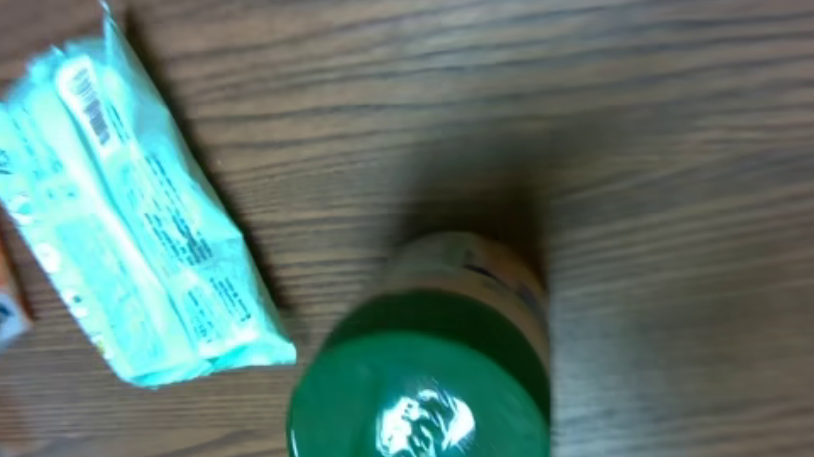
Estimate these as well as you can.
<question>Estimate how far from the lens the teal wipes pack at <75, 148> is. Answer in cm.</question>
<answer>18.4 centimetres</answer>
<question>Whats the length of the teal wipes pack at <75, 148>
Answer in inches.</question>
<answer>4.8 inches</answer>
